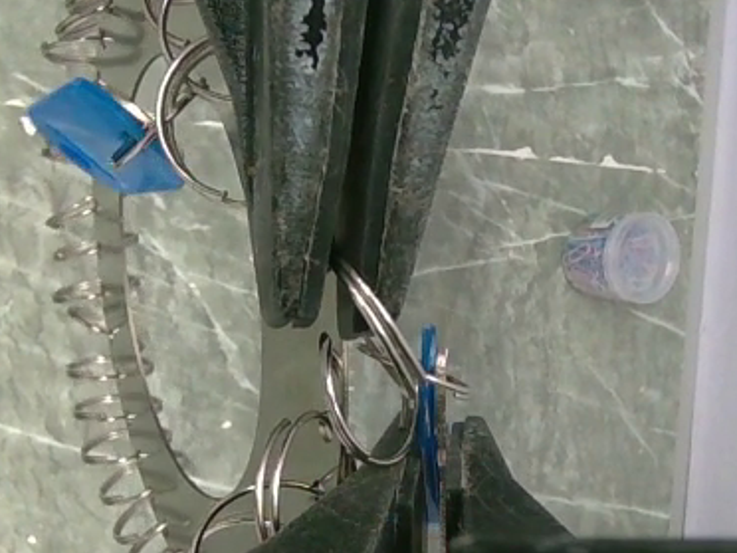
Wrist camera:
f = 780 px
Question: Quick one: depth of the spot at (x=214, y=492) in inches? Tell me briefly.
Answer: From the lens, the spot at (x=214, y=492) is about 17.3 inches away.

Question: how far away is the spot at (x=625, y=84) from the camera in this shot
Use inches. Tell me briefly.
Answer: Measured from the camera, the spot at (x=625, y=84) is 21.2 inches away.

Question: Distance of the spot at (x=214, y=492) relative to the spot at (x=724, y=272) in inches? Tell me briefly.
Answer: Taking depth into account, the spot at (x=724, y=272) and the spot at (x=214, y=492) are 16.4 inches apart.

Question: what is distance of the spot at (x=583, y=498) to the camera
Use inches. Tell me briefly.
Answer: The z-distance from the camera to the spot at (x=583, y=498) is 21.8 inches.

